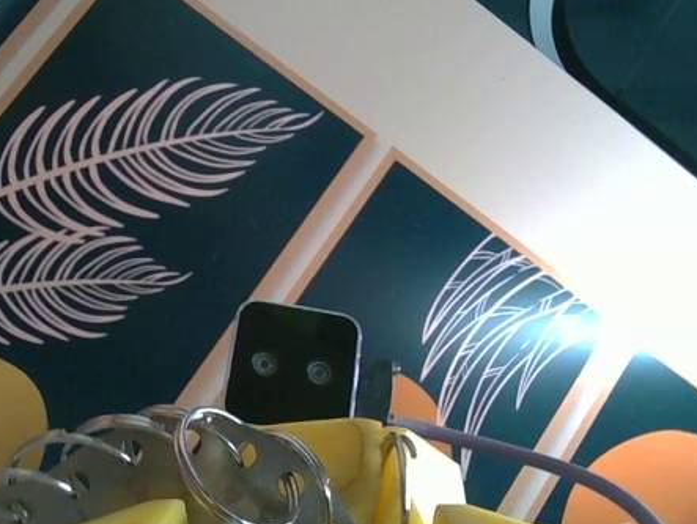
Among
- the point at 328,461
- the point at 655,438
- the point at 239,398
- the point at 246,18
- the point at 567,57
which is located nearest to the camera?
the point at 328,461

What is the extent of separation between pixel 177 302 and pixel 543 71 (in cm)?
48.8

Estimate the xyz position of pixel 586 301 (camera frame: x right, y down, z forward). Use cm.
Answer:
(26.6, 4.5, 71.9)

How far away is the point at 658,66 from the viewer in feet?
7.940

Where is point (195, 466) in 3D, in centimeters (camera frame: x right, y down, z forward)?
(-2.7, 3.7, 10.8)

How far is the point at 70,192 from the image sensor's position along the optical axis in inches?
23.98

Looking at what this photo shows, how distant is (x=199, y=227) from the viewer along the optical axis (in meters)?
0.633

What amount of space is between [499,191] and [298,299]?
257 mm

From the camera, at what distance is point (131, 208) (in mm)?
621

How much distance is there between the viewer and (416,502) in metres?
0.106

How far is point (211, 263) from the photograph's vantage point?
2.072ft

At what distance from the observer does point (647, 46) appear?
2419 millimetres

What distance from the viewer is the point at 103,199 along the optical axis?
2.019 feet

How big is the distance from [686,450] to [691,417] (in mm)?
38

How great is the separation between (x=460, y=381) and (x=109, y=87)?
1.571ft

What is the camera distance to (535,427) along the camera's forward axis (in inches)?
27.06

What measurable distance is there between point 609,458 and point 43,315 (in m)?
0.626

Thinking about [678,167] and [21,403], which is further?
[678,167]

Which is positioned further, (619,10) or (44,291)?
(619,10)

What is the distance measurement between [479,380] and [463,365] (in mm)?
23

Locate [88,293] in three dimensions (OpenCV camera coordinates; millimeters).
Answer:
(-259, 31, 601)

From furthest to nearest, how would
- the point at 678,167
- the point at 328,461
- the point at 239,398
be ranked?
the point at 678,167, the point at 239,398, the point at 328,461

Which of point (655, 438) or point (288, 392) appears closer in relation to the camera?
point (288, 392)
